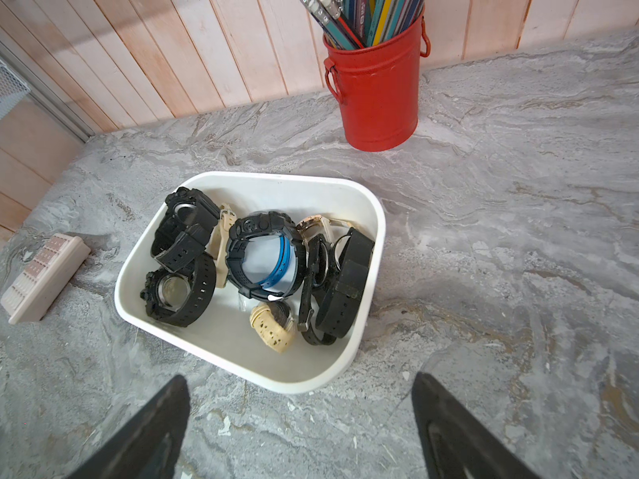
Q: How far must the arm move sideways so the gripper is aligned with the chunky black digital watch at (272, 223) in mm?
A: Left by 31 millimeters
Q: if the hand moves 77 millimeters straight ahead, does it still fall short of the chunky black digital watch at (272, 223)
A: Yes
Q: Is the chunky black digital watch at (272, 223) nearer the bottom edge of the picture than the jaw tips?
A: No
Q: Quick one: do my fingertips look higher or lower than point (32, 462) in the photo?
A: Higher
